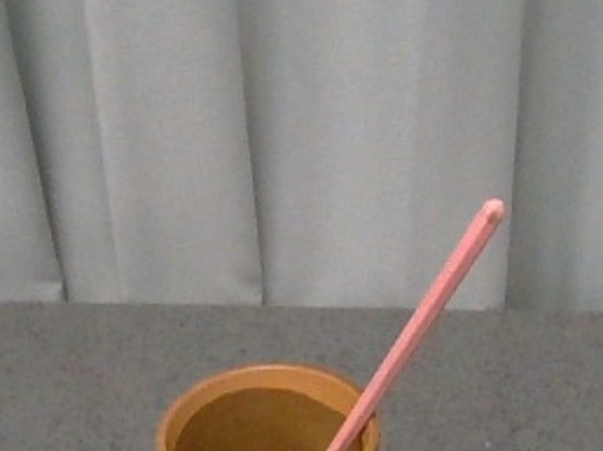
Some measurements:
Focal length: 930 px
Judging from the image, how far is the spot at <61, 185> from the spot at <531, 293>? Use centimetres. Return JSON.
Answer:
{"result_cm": 33.6}
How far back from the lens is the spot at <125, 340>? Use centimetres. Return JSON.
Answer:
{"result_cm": 61.6}
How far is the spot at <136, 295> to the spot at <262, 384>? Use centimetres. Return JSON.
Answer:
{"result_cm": 30.1}
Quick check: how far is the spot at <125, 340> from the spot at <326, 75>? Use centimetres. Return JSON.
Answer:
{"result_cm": 21.5}
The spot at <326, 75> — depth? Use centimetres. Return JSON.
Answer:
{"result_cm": 58.4}
